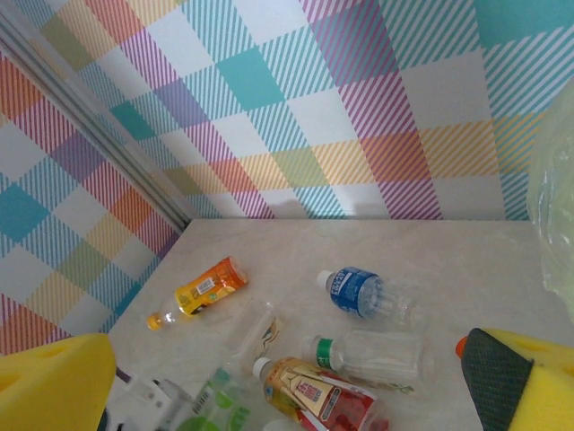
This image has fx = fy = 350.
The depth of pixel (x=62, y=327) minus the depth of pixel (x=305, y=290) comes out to seventeen centimetres.
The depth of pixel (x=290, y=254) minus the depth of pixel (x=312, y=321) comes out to thirteen centimetres.
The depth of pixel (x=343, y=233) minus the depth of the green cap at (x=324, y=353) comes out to twenty centimetres.
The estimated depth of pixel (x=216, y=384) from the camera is forty-eight centimetres.
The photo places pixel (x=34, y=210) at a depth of seventy-two centimetres.
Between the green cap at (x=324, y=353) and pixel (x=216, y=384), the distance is sixteen centimetres.
